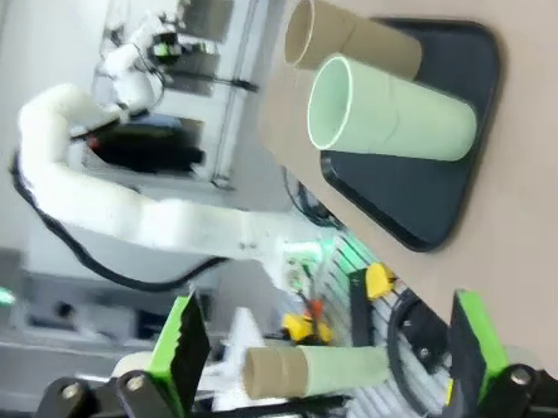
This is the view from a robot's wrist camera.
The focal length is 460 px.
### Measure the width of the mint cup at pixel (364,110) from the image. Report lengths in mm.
71 mm

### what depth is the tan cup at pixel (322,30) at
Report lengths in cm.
47.9 cm

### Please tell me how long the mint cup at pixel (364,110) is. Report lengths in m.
0.171 m

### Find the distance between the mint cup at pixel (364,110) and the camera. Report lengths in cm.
38.1 cm

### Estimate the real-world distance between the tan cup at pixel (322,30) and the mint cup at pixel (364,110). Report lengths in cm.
14.5 cm

